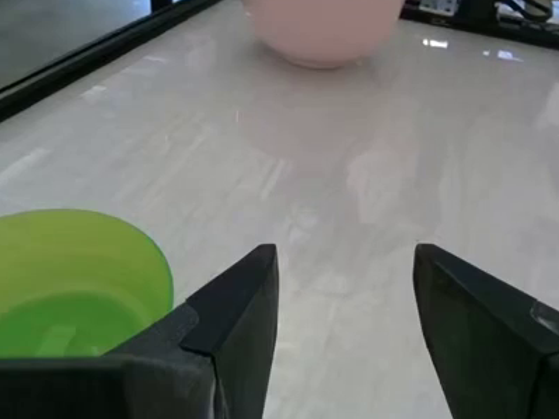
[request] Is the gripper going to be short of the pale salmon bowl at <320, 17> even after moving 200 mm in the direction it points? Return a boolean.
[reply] True
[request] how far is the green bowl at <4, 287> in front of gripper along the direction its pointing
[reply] About 92 mm
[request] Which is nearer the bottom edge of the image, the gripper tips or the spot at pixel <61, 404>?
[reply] The spot at pixel <61, 404>
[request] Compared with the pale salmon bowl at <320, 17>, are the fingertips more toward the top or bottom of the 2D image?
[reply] Bottom
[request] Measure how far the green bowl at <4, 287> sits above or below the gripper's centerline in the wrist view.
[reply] 65 mm down
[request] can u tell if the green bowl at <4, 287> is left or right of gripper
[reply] Left
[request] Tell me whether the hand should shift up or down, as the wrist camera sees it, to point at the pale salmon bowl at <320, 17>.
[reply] Up
